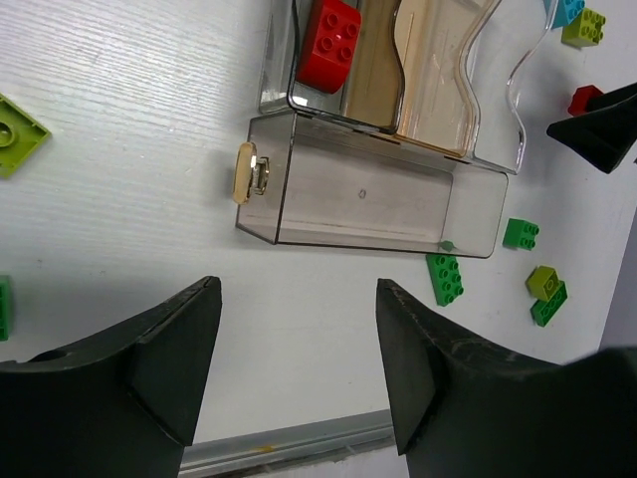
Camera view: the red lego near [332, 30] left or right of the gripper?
Easy: right.
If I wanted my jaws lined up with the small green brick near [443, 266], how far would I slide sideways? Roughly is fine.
Around 140 millimetres right.
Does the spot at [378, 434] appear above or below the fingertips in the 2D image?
The spot at [378, 434] appears below the fingertips in the 2D image.
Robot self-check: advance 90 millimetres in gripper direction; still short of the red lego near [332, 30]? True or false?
True.
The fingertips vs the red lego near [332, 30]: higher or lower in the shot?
In the shot, the fingertips appear lower than the red lego near [332, 30].
